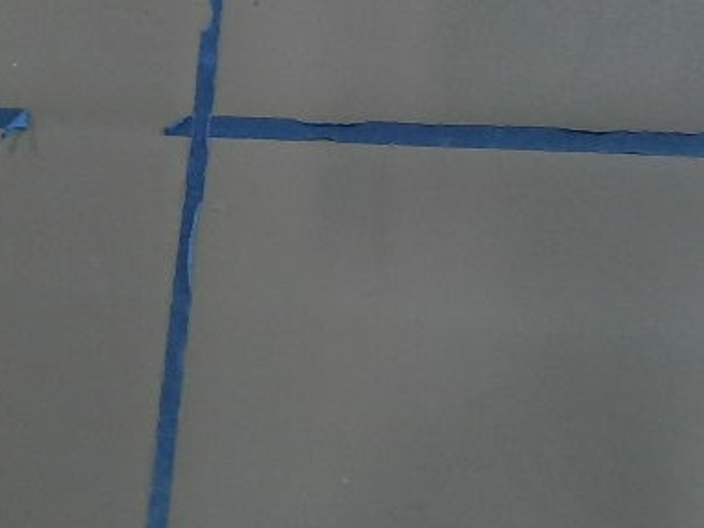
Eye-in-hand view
The camera sees point x=252, y=367 at a depth of 373 millimetres.
The camera sees point x=21, y=371 at a depth of 402 millimetres.
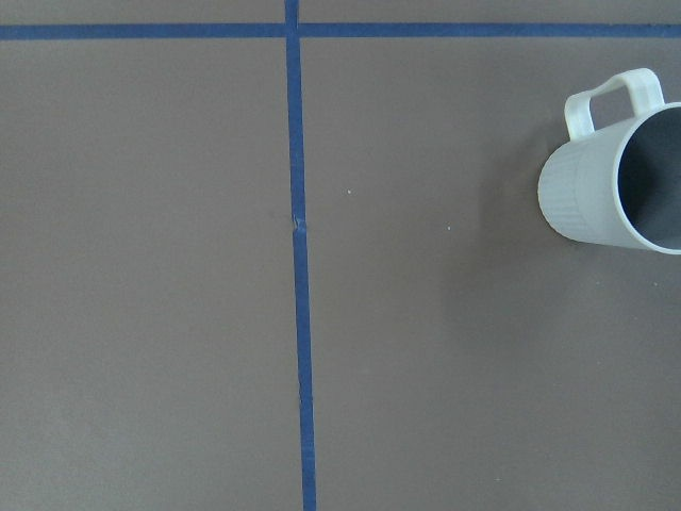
The camera sees point x=137, y=465 at a depth of 359 millimetres.
The camera sees point x=654, y=386 at a depth of 385 millimetres.
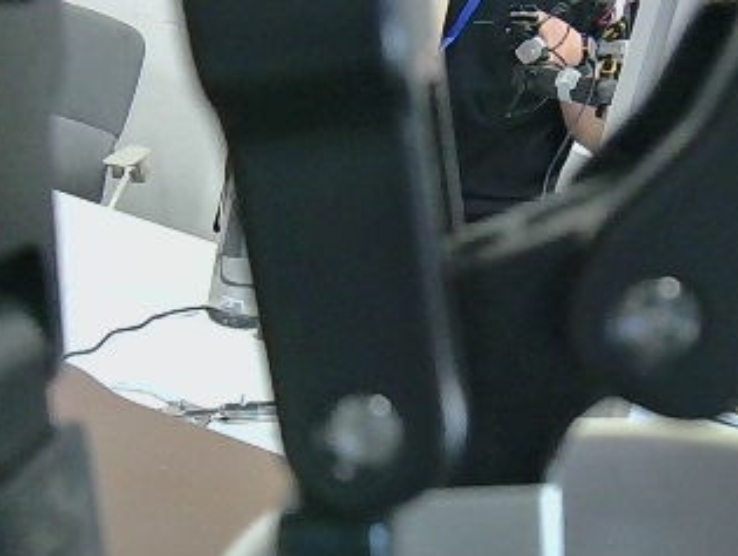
The camera sees point x=15, y=533 at a depth of 92 millimetres.
The camera sees point x=202, y=378 at a depth of 1076 millimetres.
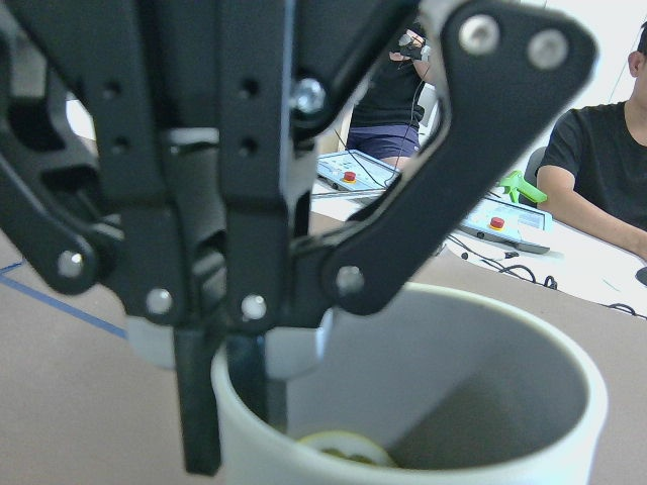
The camera sees point x=119, y=462 at a depth of 341 millimetres.
The camera sees point x=477, y=426 at a depth of 158 millimetres.
